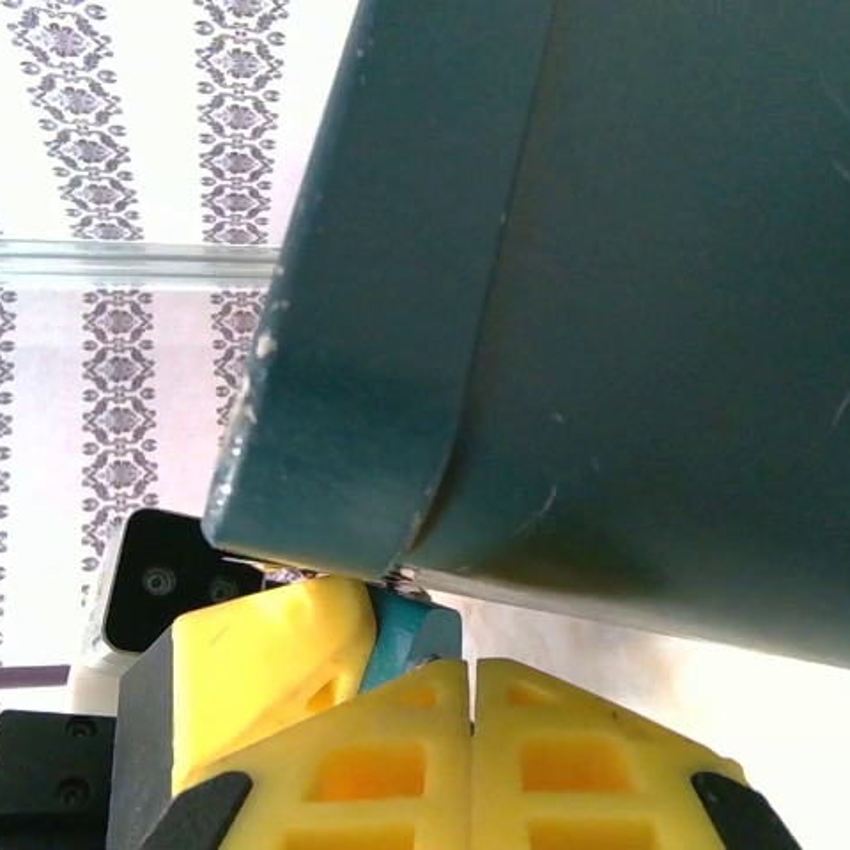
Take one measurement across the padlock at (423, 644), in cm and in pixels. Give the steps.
True size ≈ 1.4 cm
Edge pixels: (376, 640), (460, 648)
Size in pixels = √((460 - 376)² + (648 - 640)²) = 84 px
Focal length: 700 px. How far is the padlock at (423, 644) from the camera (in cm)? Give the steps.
Distance from the camera = focal length · true size / size in pixels = 700 · 1.4 / 84 = 11.7 cm
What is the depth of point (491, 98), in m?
0.064
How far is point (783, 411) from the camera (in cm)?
7.1
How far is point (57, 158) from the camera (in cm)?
64.5
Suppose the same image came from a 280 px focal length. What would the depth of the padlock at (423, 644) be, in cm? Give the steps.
Distance from the camera = focal length · true size / size in pixels = 280 · 1.4 / 84 = 4.7 cm
